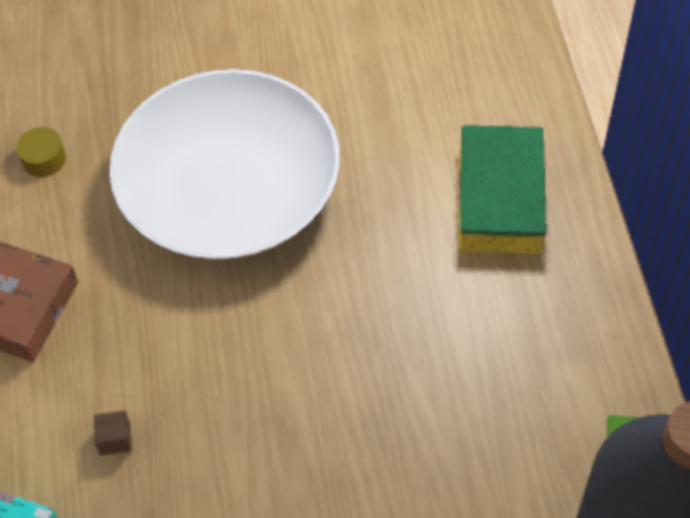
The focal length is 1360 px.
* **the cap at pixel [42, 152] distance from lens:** 1.137 m
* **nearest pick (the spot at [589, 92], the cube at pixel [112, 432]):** the cube at pixel [112, 432]
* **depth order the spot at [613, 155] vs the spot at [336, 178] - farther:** the spot at [613, 155]
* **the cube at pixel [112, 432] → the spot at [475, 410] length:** 0.271 m
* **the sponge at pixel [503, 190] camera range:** 1.088 m
